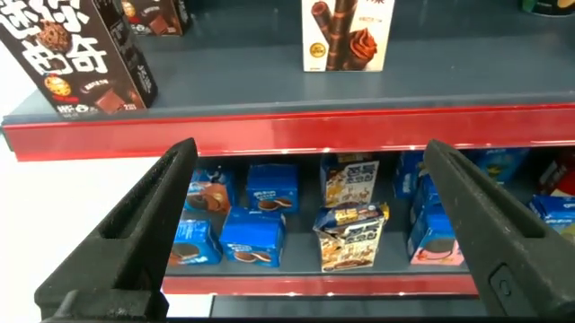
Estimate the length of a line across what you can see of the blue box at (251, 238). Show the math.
Actual size ≈ 10.6 cm
Opposite edges: (248, 262), (256, 211)
Apparent size = √((256 − 248)² + (262 − 211)²) = 52 px
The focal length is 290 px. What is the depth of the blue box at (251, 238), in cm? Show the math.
Depth = focal length × actual size ÷ apparent size = 290 × 10.6 ÷ 52 = 59.1 cm
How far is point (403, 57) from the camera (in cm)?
33.1
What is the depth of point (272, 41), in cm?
38.1
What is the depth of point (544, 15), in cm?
38.3
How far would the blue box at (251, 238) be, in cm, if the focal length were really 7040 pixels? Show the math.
Depth = focal length × actual size ÷ apparent size = 7040 × 10.6 ÷ 52 = 1435.1 cm
